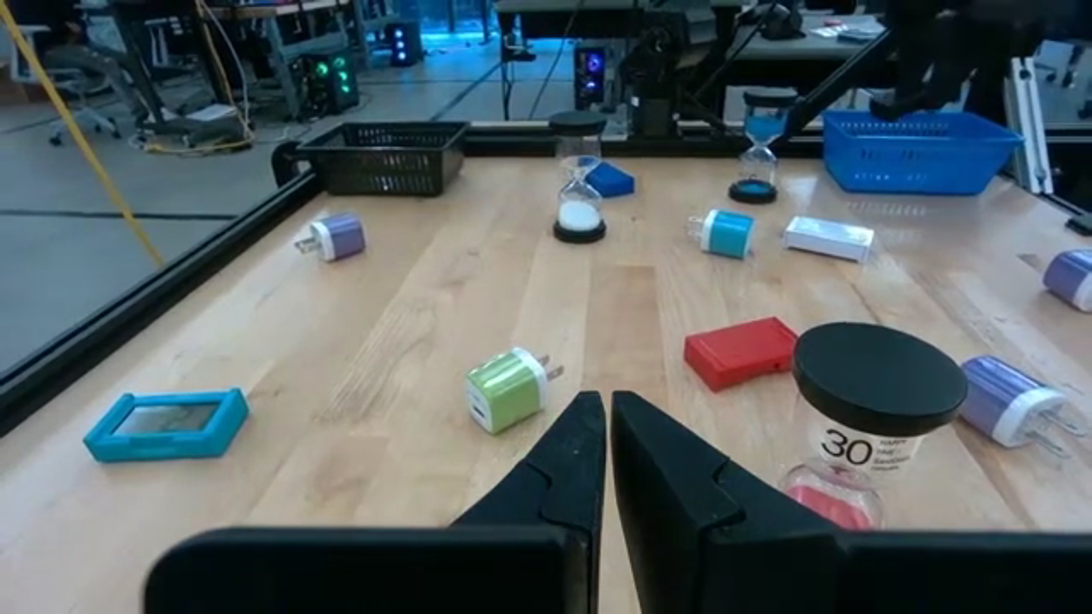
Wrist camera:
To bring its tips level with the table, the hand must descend 4.9 inches.
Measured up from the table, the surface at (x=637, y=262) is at 0.0 inches.
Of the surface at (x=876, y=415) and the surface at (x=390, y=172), the surface at (x=390, y=172) is lower.
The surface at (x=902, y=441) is 3.3 inches above the table.
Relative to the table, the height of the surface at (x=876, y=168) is 1.2 inches.
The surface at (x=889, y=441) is 3.3 inches above the table.
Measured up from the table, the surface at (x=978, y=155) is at 1.7 inches.
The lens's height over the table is 7.8 inches.
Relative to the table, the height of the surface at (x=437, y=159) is 1.6 inches.
